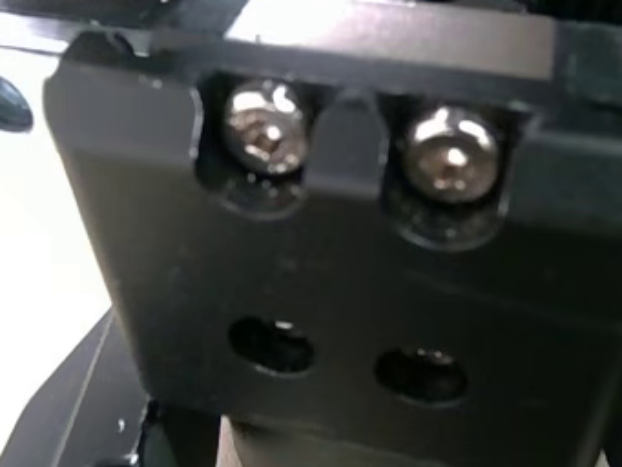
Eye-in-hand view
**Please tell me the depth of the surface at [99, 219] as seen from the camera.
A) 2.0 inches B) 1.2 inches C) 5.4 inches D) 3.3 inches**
A) 2.0 inches

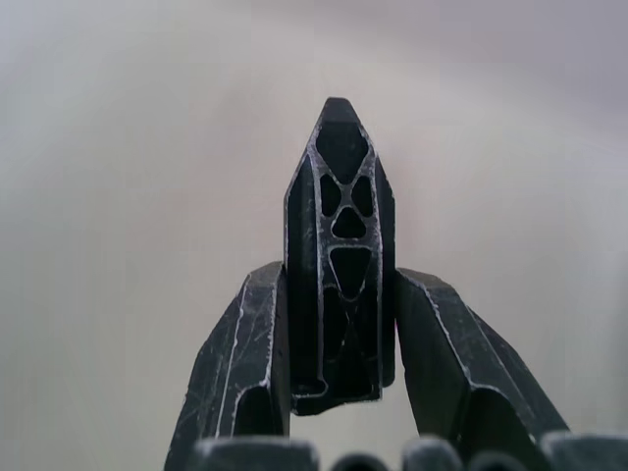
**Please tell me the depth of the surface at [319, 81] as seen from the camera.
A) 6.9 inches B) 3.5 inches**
A) 6.9 inches

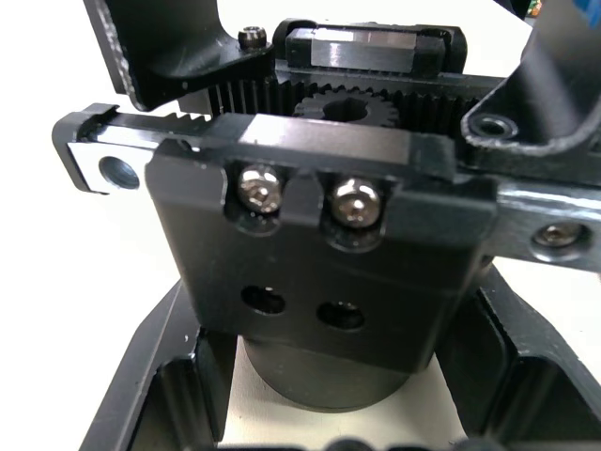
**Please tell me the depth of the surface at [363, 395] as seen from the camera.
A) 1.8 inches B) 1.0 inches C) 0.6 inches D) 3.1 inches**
D) 3.1 inches

